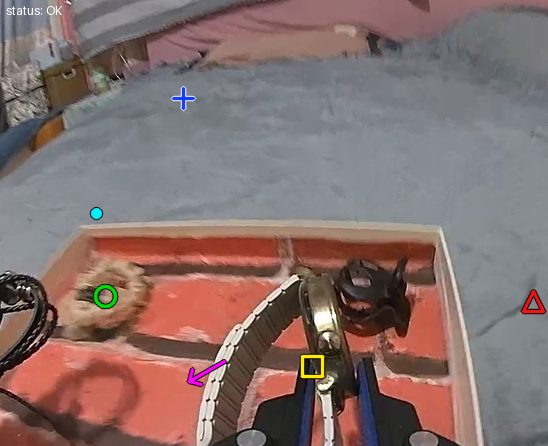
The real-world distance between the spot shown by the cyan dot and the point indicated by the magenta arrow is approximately 31.0 cm.
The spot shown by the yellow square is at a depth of 10.6 cm.
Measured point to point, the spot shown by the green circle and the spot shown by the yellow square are 21.5 cm apart.
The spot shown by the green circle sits 26.4 cm from the camera.
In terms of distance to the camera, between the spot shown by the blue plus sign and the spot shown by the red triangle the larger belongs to the spot shown by the blue plus sign.
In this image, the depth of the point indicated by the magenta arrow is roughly 21.2 cm.
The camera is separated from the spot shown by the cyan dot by 44.1 cm.
